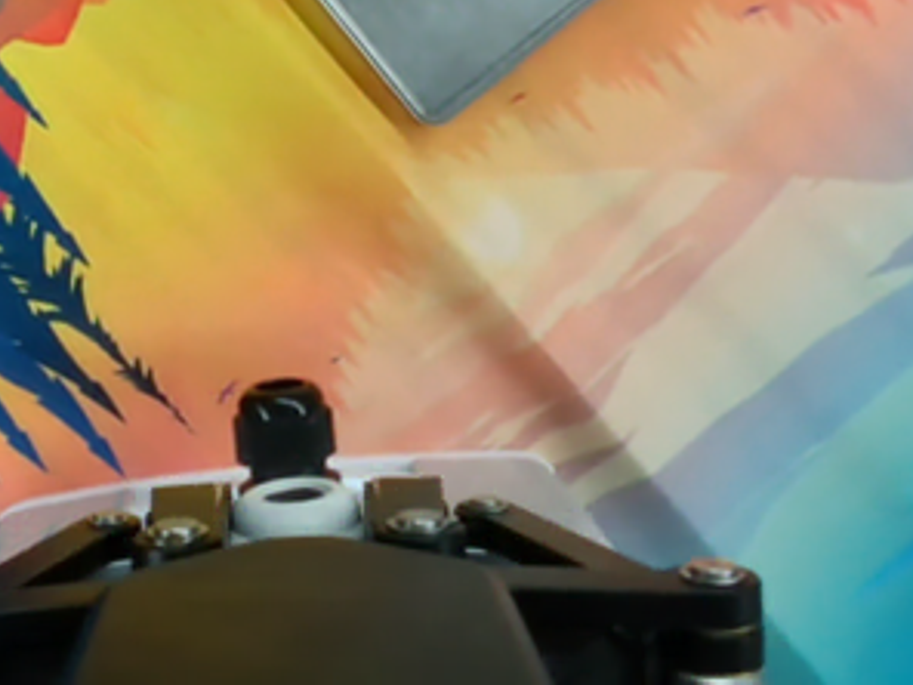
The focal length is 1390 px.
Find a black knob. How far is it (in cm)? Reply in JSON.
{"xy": [285, 436], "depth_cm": 34.2}
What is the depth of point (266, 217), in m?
0.434
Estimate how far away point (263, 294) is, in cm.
43.6
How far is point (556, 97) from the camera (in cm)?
43.8
